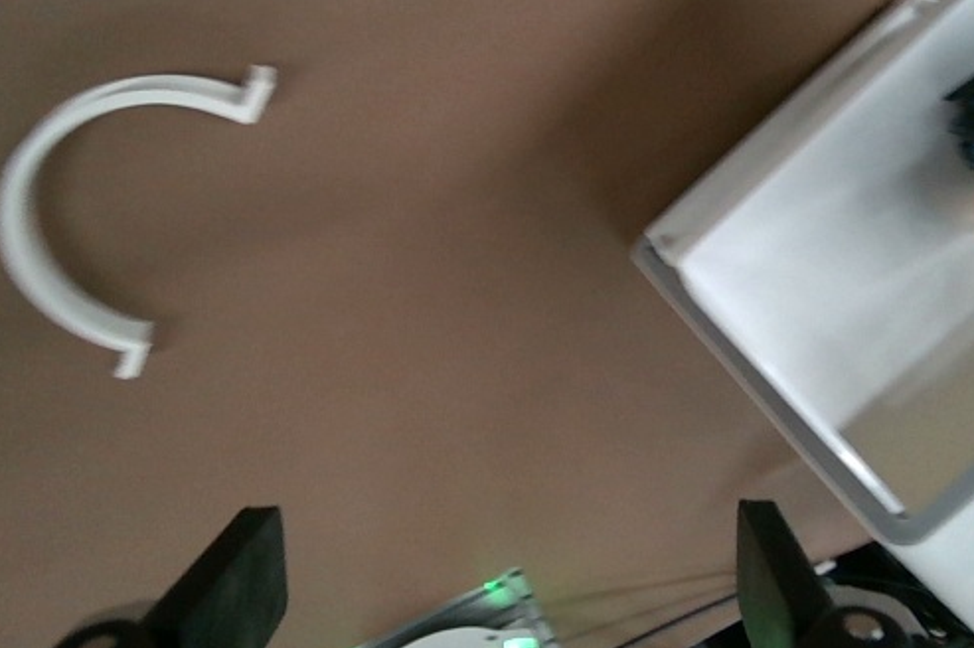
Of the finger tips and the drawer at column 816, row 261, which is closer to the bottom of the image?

The finger tips.

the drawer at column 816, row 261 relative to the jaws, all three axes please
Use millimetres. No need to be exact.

123 mm to the right; 32 mm up; 179 mm forward.

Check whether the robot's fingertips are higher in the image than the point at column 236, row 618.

Yes.

